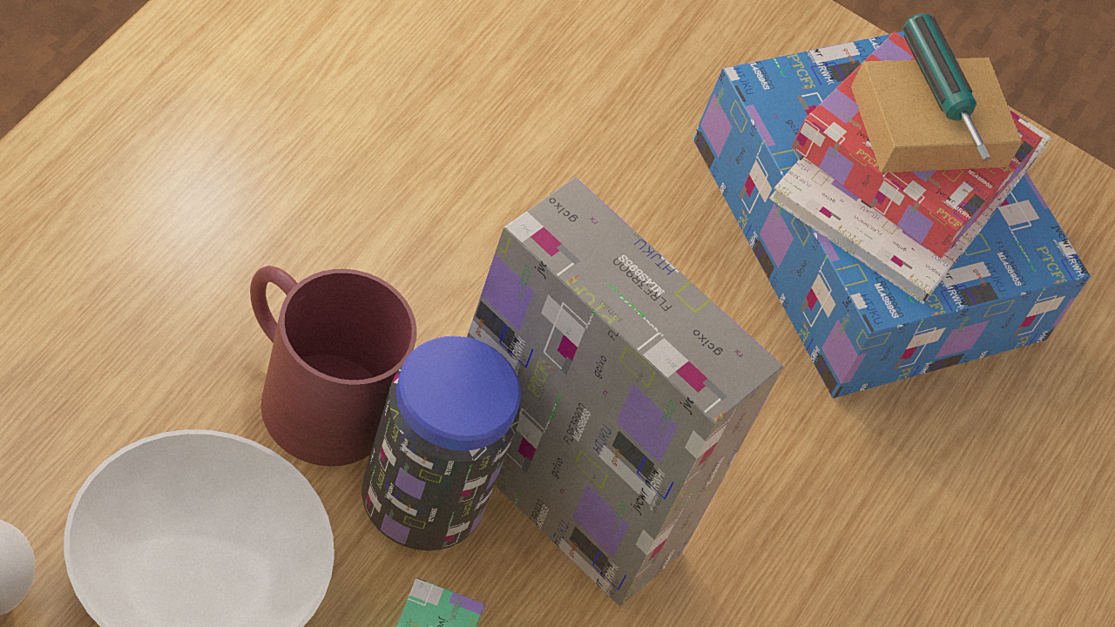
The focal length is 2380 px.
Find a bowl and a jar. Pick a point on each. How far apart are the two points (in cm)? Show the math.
Bowl: at (198, 535), depth ≈ 140.4 cm
Jar: at (441, 442), depth ≈ 133.4 cm
Difference in the image plane ≈ 15.8 cm
Depth difference = 140.4 − 133.4 = 7.0 cm
Straight-line distance = √(difference in the image plane² + depth difference²) = √(15.8² + 7.0²) = 17.3 cm
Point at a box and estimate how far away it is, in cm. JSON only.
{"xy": [921, 123], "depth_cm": 151.3}
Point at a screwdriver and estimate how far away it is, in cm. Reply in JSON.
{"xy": [942, 73], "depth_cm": 151.3}
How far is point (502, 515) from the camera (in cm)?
146.1
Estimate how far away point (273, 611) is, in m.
1.379
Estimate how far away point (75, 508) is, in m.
1.358
